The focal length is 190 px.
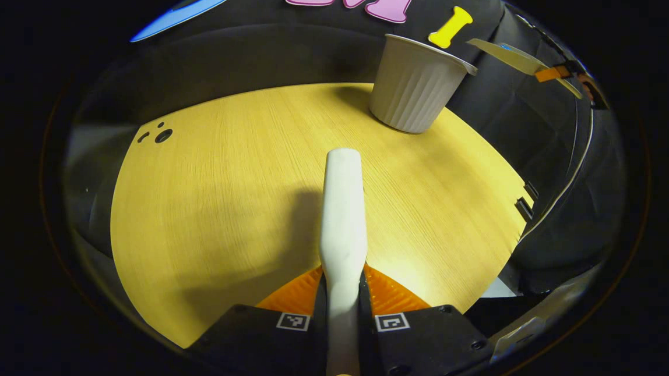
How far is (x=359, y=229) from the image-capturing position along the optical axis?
12.7 centimetres

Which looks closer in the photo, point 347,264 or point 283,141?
point 347,264

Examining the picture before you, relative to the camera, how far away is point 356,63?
437 mm

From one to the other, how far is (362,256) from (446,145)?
0.422 m

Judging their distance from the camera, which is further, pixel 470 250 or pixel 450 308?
pixel 470 250

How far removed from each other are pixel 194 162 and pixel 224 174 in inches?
3.10

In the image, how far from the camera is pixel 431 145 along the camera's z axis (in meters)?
0.385

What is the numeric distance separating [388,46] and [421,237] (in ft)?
1.370

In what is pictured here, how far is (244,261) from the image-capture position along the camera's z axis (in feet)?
0.632

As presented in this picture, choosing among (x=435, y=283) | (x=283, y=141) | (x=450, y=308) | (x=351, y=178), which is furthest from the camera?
(x=283, y=141)

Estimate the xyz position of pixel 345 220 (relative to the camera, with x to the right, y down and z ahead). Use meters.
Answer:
(0.007, 0.026, 0.128)

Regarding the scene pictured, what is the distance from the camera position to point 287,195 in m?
0.256

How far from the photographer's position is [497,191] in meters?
0.339

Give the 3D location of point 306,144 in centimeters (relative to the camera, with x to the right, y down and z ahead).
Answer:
(-5.0, -8.9, 32.2)

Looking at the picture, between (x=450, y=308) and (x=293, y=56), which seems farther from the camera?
(x=293, y=56)

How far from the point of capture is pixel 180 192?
8.78 inches

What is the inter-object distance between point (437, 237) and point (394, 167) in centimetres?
15.6

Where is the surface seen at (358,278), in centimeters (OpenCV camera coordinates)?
(1.5, 7.0, 11.2)

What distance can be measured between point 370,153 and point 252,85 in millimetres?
377

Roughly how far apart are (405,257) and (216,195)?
0.939 ft

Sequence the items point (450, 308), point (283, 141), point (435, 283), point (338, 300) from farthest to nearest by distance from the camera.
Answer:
point (283, 141), point (435, 283), point (338, 300), point (450, 308)

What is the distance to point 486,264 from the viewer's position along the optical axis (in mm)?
224

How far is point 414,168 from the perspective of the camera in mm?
329
